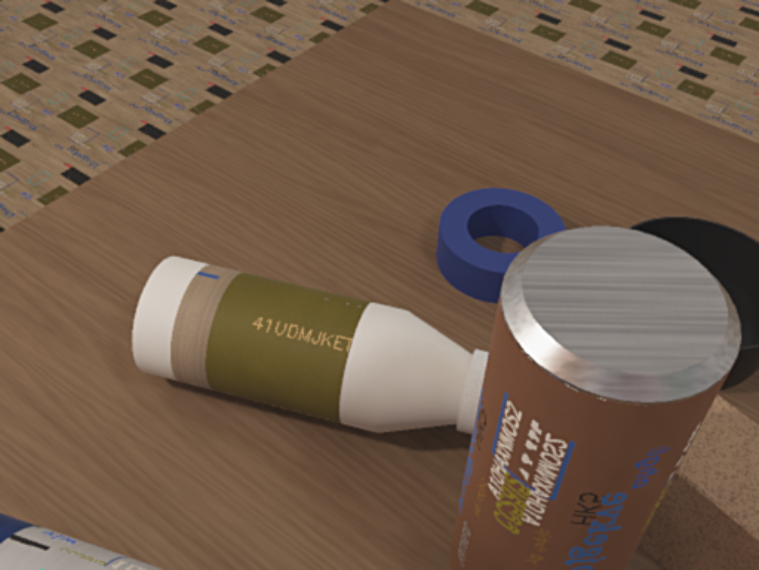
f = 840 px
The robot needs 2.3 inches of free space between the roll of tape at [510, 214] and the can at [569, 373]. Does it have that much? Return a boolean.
true
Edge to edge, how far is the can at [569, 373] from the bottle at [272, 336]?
0.6 inches
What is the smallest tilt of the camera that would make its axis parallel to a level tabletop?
46 deg
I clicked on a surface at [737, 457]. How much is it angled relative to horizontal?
0 deg
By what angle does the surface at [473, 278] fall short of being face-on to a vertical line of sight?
90 deg
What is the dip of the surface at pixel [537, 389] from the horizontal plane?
90 deg
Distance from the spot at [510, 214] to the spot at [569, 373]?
8.7 inches
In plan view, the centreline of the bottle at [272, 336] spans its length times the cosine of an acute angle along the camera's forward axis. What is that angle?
76 deg
